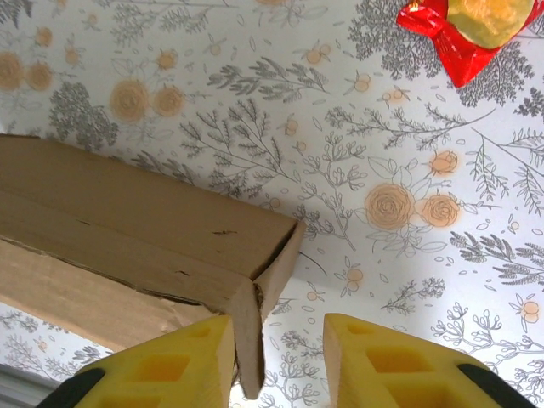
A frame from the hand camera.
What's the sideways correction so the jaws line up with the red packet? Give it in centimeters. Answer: 14.2 centimeters right
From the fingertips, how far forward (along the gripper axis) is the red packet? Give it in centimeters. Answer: approx. 19.9 centimeters
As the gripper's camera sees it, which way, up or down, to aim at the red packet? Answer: up
